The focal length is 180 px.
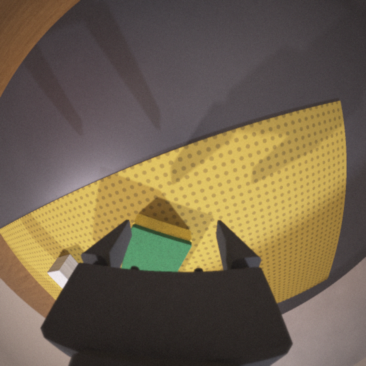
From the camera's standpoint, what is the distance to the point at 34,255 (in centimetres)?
22.5

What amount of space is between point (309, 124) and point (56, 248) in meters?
0.371

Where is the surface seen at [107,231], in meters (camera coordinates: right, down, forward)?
(-0.090, 0.058, 0.197)

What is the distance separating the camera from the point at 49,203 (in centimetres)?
18.5

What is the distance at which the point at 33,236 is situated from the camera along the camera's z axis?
208 mm

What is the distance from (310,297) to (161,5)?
55.4cm

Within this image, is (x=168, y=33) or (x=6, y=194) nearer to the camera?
(x=168, y=33)

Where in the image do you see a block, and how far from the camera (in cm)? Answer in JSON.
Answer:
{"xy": [63, 269], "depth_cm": 18.8}

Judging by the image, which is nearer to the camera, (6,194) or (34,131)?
(34,131)

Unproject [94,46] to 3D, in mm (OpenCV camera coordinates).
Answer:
(-87, -133, 124)

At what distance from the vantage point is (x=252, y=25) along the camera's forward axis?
11.6cm

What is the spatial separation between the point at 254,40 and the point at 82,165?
21.3cm

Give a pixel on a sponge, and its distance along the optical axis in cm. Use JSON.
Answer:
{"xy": [156, 245], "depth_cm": 17.0}

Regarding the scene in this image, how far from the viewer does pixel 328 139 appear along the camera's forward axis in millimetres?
153

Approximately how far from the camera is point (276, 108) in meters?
0.147

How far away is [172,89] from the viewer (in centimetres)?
14.4

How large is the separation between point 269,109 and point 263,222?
0.407ft

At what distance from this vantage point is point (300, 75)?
132 millimetres
